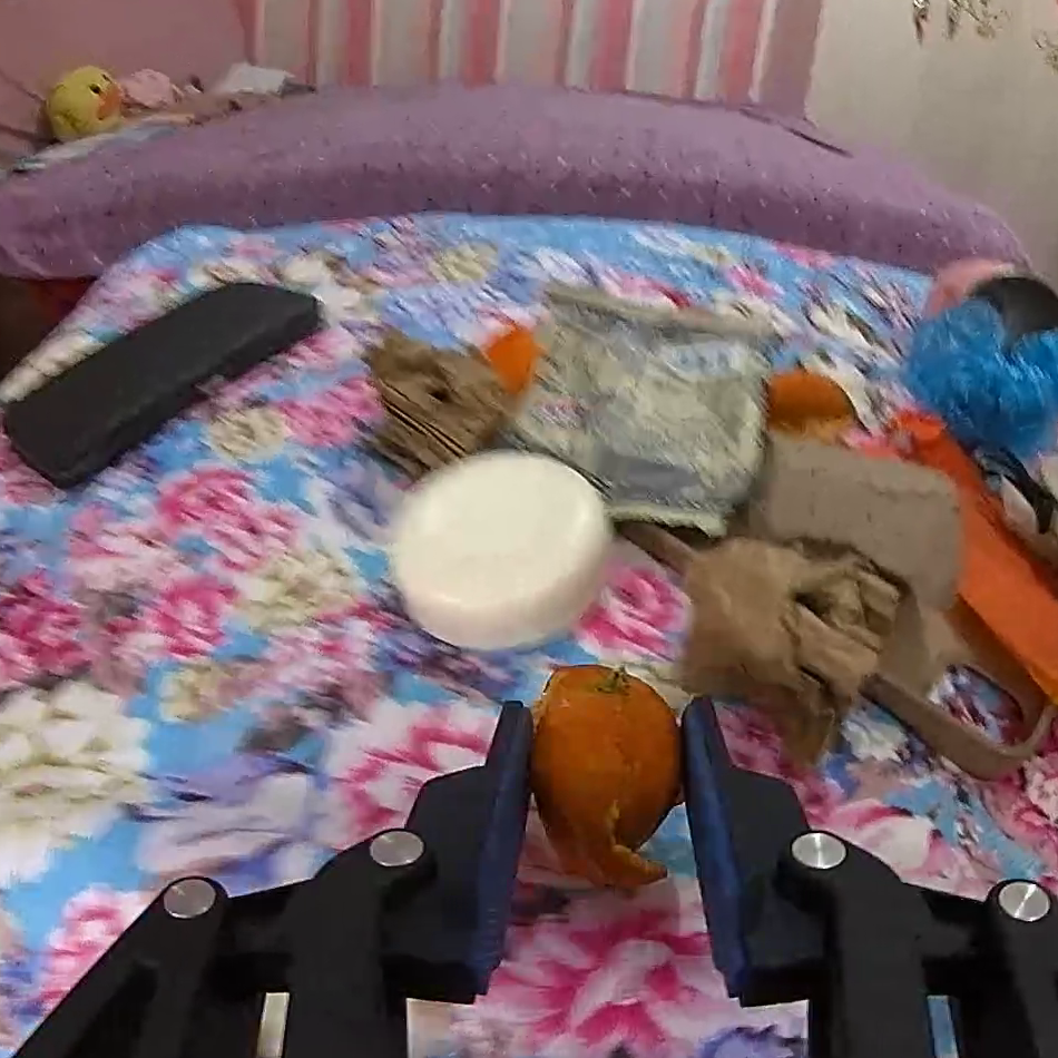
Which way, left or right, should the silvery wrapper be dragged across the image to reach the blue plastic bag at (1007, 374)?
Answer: right
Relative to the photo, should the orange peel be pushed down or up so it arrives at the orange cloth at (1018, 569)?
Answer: up
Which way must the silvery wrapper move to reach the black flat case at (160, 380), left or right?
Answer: left
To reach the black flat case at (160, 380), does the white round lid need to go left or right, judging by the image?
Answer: left
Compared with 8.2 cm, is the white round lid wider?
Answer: no
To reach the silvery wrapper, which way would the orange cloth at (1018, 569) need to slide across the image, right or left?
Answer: left
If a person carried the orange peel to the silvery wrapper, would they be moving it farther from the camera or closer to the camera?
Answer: farther
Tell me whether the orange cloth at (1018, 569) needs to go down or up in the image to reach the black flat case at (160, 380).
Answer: up
